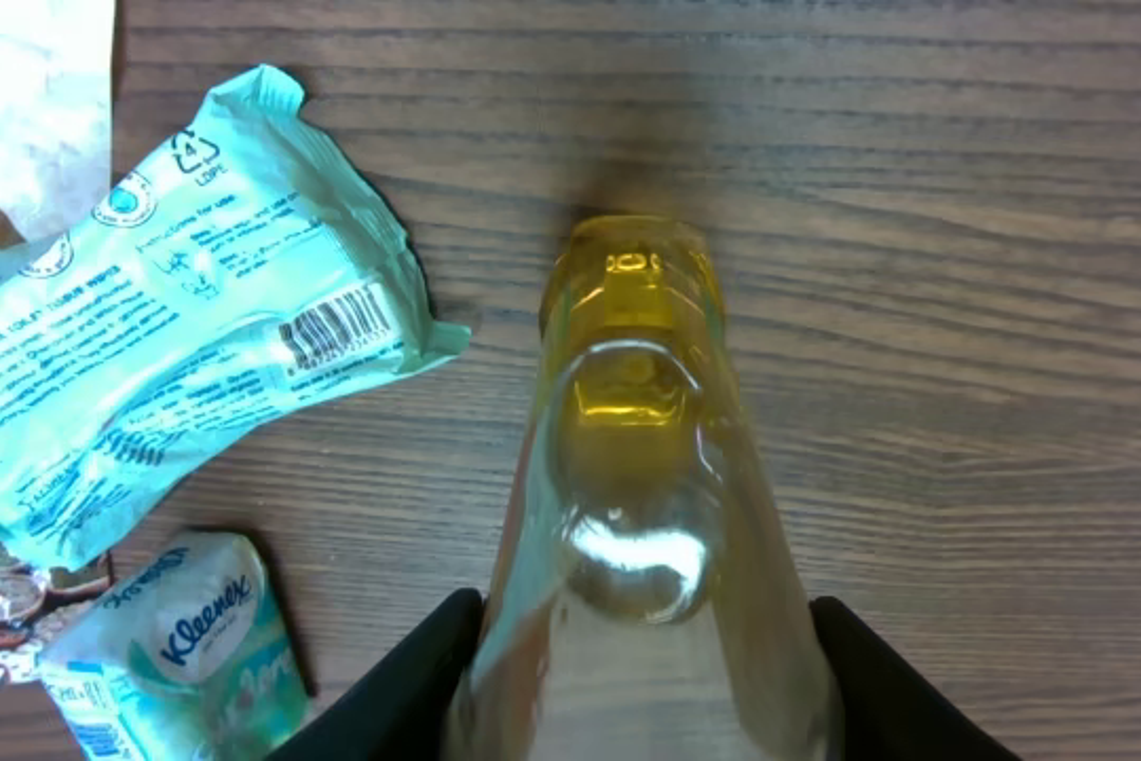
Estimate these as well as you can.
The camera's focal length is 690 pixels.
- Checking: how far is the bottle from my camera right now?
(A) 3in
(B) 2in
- A
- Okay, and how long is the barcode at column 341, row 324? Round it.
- 1in
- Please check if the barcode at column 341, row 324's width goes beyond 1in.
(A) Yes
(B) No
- B
